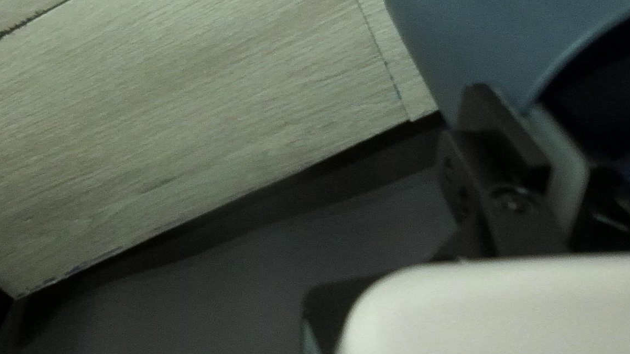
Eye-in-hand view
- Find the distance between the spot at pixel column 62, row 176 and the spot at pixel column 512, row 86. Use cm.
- approx 29.8 centimetres
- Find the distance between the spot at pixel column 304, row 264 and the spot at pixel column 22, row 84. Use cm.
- approx 21.1 centimetres
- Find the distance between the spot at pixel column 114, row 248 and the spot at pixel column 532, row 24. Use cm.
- approx 32.9 centimetres
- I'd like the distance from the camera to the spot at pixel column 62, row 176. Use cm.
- Depth: 36.3 centimetres.
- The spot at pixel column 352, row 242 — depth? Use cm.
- The spot at pixel column 352, row 242 sits about 40.7 centimetres away.
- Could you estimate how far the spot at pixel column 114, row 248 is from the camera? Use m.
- About 0.404 metres.
